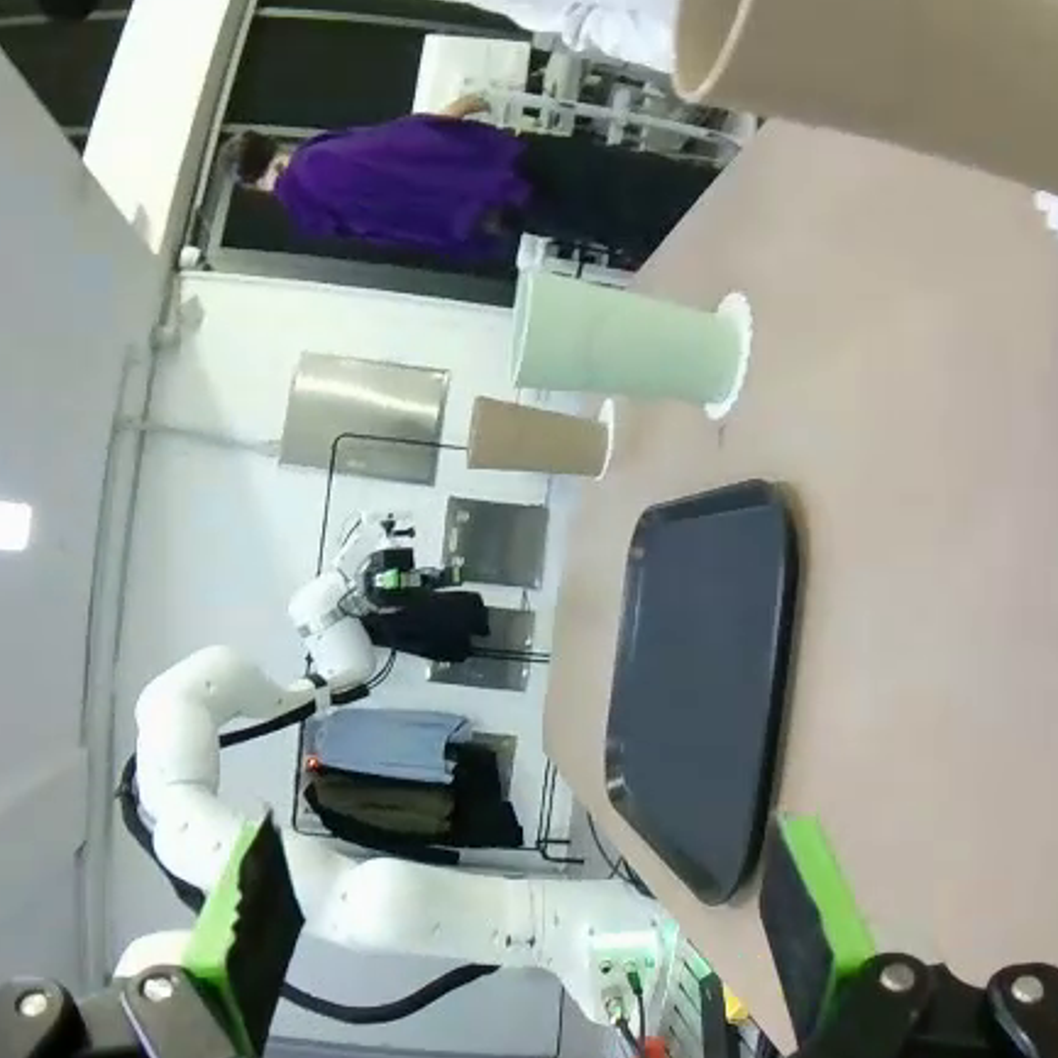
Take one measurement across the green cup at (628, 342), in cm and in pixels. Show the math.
Physical span ≈ 7.2 cm
Edges: (622, 393), (634, 294)
Span in pixels = sqrt((634 - 622)^2 + (393 - 294)^2) = 100 px
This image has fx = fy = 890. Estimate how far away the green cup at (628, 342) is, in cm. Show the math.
Distance from the camera = focal length * physical span / span in pixels = 890 * 7.2 / 100 = 64.1 cm
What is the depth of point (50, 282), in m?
3.04
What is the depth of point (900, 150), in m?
0.39
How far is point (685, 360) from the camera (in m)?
0.61
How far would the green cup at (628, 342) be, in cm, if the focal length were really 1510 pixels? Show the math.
Distance from the camera = focal length * physical span / span in pixels = 1510 * 7.2 / 100 = 108.7 cm
